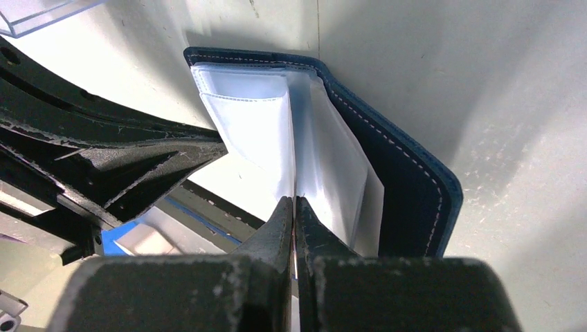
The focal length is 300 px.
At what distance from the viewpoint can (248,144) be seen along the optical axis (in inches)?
6.55

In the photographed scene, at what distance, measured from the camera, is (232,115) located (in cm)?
15.3

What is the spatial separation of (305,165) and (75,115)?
0.11 meters

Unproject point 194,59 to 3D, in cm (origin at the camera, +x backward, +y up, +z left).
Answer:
(-15.4, 5.6, 5.3)

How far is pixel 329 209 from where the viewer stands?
0.15 m

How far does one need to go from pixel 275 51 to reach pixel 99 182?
11.5 cm

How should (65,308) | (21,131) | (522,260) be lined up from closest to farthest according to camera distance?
(65,308)
(21,131)
(522,260)

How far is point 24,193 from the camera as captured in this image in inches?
4.61

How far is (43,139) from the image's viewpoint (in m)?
0.12

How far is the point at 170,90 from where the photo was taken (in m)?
0.20

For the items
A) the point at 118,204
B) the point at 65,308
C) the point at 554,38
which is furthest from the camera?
the point at 118,204

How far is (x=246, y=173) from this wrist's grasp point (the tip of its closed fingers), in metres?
0.07

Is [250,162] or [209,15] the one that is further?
[250,162]

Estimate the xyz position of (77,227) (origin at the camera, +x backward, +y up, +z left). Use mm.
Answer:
(-153, -31, 113)

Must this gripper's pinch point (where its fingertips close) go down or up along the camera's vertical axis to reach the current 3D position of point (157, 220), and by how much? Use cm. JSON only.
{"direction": "down", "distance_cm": 7.7}

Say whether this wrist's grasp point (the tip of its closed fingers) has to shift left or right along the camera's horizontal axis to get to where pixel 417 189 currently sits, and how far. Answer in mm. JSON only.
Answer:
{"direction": "right", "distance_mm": 50}

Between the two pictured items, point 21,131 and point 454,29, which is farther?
point 21,131

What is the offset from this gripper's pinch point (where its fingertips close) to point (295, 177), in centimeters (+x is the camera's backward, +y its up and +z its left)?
(-0.4, 1.2, 0.0)

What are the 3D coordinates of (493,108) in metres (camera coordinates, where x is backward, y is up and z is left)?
(-0.094, 0.019, -0.063)

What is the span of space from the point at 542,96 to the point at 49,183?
187mm

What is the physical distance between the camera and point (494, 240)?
131mm

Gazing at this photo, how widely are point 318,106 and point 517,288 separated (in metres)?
0.13

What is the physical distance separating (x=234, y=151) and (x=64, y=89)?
8.7 centimetres

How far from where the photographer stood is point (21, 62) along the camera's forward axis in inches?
4.98

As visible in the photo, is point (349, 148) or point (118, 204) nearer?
point (349, 148)

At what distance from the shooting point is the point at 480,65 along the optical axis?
8.8 cm

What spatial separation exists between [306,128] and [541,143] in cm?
8.5
